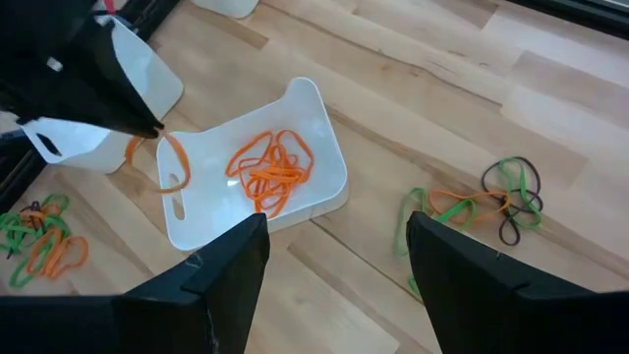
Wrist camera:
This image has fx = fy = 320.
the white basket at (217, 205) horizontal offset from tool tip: left: 5.3 inches
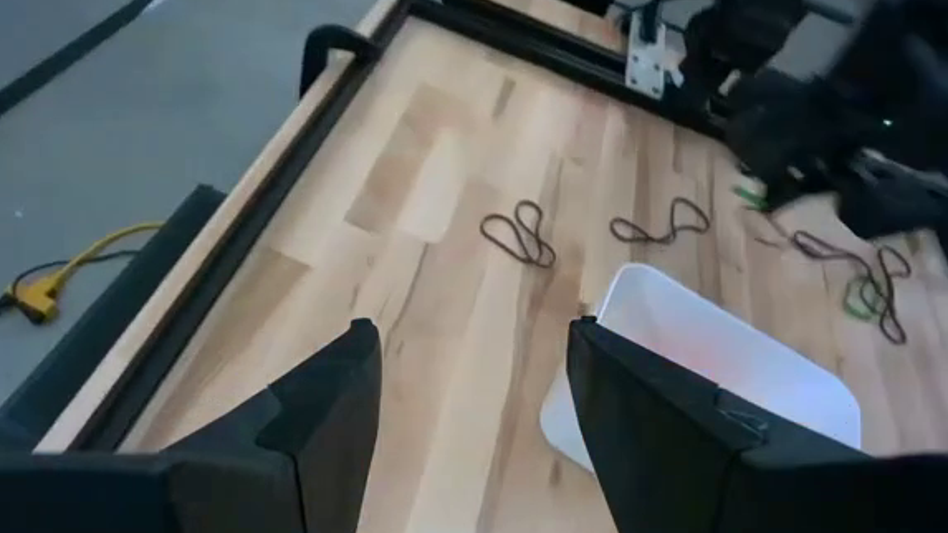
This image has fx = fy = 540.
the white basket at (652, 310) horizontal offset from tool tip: right: 6.6 inches
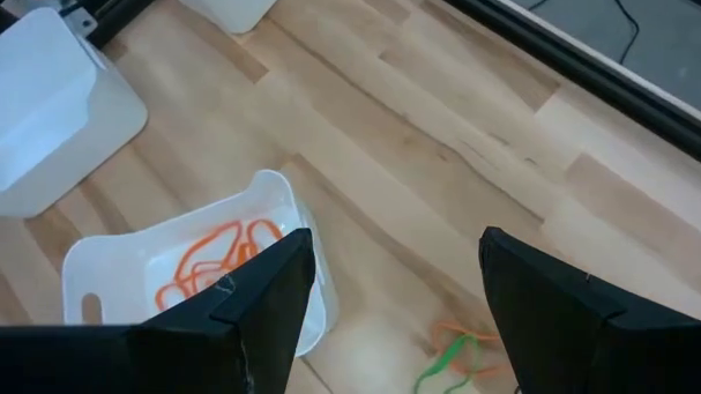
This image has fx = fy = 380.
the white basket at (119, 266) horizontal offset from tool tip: left: 9.2 inches
